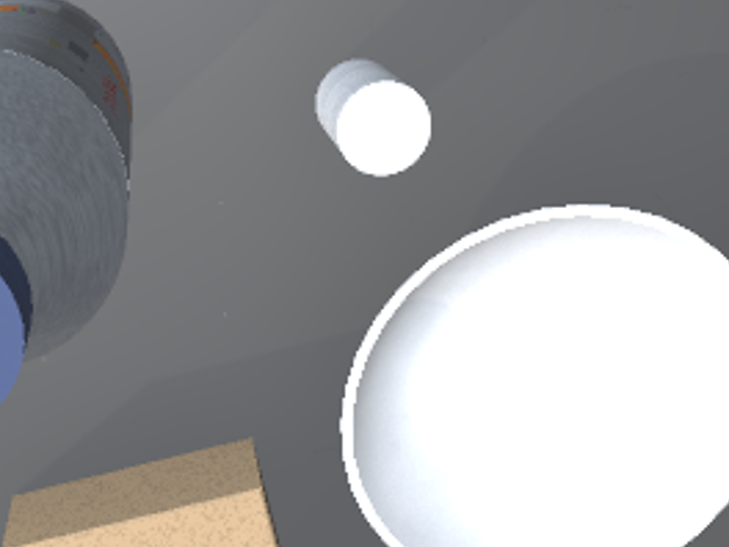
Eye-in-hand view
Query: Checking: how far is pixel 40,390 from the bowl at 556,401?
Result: My estimate is 6.3 in.
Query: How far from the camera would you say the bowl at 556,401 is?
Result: Close to 14.5 in.
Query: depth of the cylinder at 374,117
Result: Roughly 11.6 in.
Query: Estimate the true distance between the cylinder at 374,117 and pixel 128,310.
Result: The distance is about 3.9 in.
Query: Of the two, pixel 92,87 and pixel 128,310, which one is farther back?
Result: Farther: pixel 128,310
